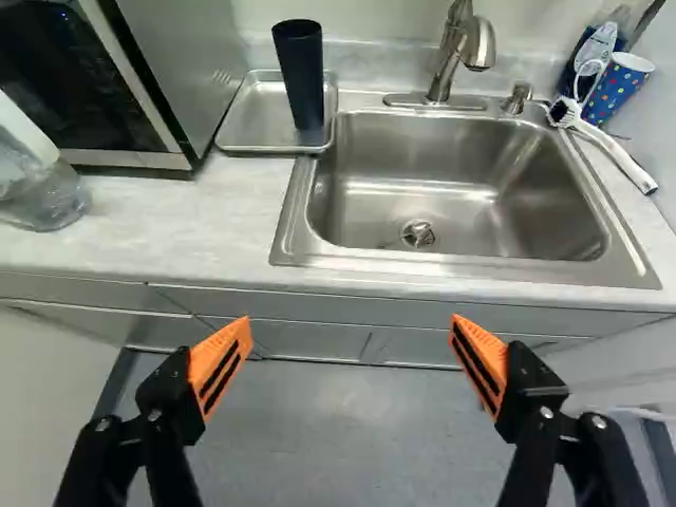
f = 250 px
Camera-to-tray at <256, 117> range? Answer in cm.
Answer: 54.8 cm.
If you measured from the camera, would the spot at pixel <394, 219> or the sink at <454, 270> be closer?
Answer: The sink at <454, 270>.
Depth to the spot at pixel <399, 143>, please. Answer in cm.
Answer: 62.5 cm.
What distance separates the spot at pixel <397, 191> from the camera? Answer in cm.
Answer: 69.6 cm.
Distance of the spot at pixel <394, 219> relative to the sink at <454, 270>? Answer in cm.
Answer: 31.0 cm.
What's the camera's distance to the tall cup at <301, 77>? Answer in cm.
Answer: 43.1 cm.
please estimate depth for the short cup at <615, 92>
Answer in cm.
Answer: 48.6 cm.
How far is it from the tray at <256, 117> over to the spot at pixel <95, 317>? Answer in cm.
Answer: 59.4 cm.
